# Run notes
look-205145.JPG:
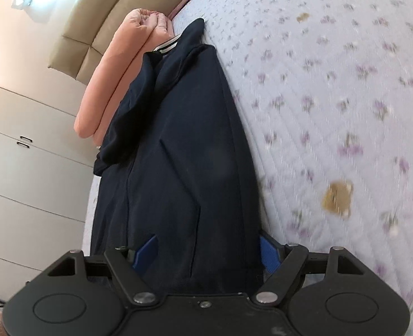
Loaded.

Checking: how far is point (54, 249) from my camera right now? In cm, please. I'd say 101.7 centimeters.
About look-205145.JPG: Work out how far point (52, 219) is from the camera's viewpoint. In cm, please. About 111.3 centimeters.
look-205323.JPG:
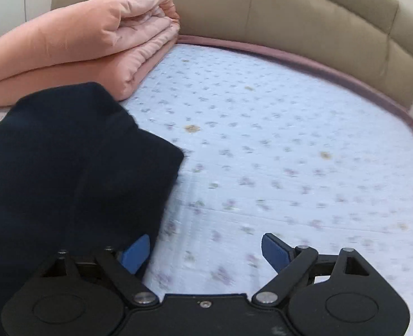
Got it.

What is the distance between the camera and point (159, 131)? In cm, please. 30.6 centimeters from the camera.
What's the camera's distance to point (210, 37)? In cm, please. Roughly 66.5 centimeters.
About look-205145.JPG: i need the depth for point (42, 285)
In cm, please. Around 4.7 centimeters.
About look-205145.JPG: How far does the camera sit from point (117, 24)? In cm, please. Roughly 91.2 centimeters from the viewpoint.
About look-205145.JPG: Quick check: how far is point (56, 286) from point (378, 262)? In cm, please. The distance is about 15.3 centimeters.
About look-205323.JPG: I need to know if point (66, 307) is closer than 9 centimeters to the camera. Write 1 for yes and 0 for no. 1
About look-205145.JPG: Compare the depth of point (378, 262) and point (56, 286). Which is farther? Point (378, 262) is deeper.
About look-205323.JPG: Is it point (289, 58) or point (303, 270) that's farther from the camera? Point (289, 58), I'd say.
